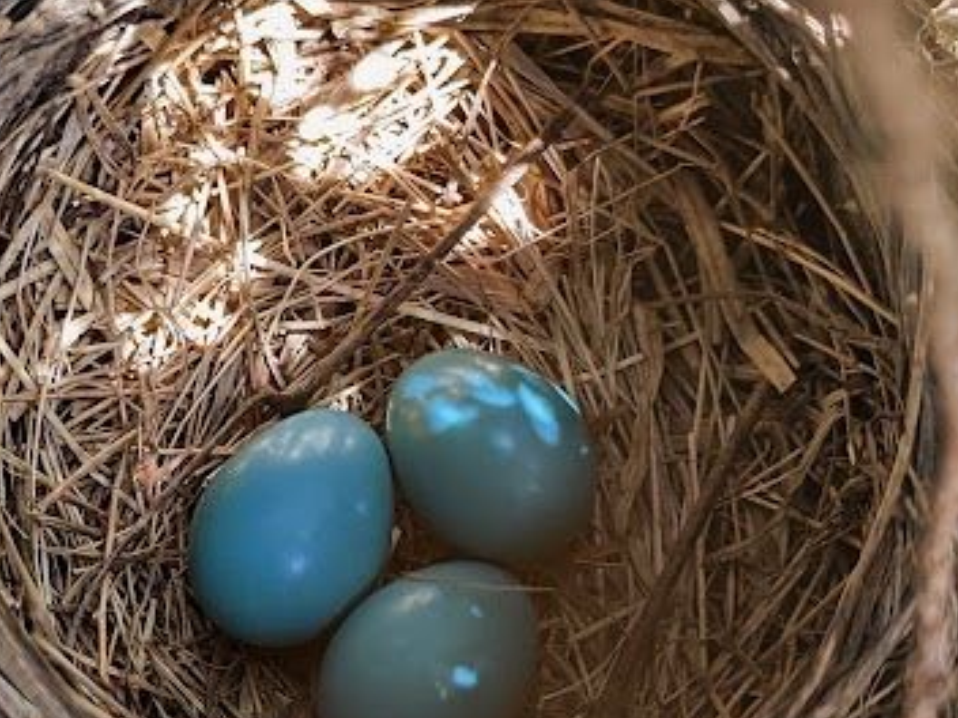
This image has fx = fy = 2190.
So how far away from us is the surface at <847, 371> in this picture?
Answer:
Around 250 mm
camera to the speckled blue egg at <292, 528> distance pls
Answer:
Around 268 mm
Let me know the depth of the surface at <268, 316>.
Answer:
Around 292 mm
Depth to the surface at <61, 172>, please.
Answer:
Around 264 mm
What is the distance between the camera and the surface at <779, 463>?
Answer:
Around 258 mm
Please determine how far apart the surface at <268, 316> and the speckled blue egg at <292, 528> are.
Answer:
Around 37 mm
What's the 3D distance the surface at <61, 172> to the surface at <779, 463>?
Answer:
Around 93 mm
